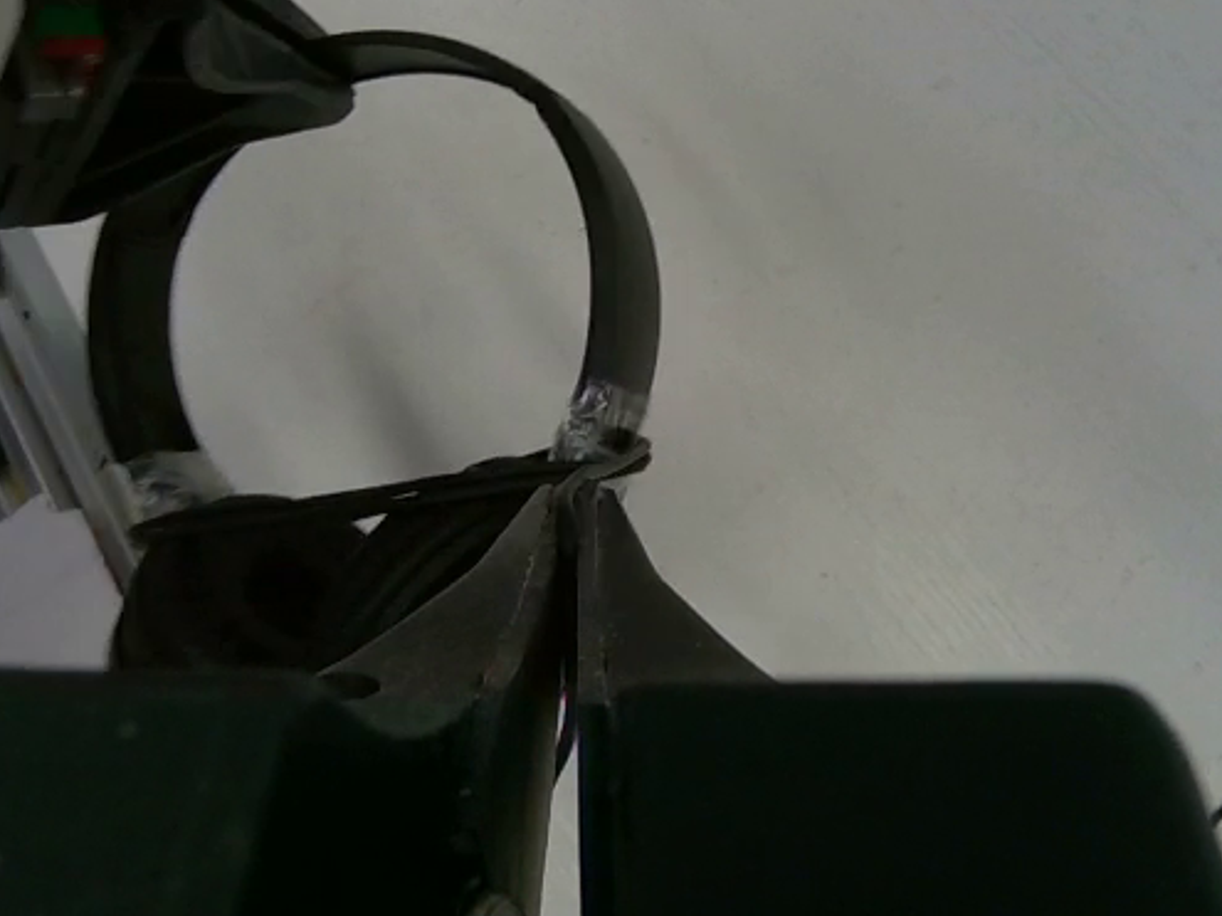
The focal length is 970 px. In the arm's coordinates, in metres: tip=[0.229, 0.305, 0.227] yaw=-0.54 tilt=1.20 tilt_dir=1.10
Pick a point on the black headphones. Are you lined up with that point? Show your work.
Black headphones: at (248, 581)
Where the gripper would land, going straight down: (703, 621)
Offset right in the picture ≈ -0.092 m
Offset up in the picture ≈ -0.003 m
Picture right, in the arm's axes = (cos(yaw), sin(yaw)) = (cos(-0.54), sin(-0.54)) = (0.858, -0.514)
Picture up, in the arm's axes = (-sin(yaw), cos(yaw)) = (0.514, 0.858)
Move = offset right × picture right + offset up × picture up = -0.092 × (0.858, -0.514) + (-0.003) × (0.514, 0.858) = (-0.080, 0.045) m
New position = tip + move = (0.229, 0.305) + (-0.080, 0.045) = (0.149, 0.350) m
Length of the move = √((-0.080)² + 0.045²) = 0.092 m
Lined up (within 0.02 m)? 0.092 ≥ 0.02, so no
